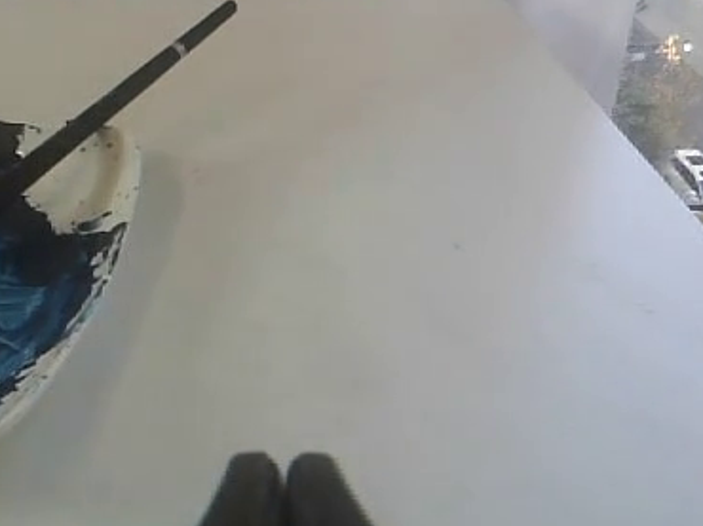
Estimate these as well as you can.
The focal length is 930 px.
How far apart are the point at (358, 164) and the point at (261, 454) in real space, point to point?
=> 8.4 inches.
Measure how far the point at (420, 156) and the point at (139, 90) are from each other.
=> 6.0 inches.
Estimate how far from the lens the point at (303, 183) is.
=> 18.7 inches.
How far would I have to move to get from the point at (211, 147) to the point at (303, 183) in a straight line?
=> 2.4 inches.
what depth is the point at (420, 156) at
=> 19.9 inches.
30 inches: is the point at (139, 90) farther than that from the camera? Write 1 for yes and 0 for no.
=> 0
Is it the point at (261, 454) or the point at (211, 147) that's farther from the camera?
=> The point at (211, 147).
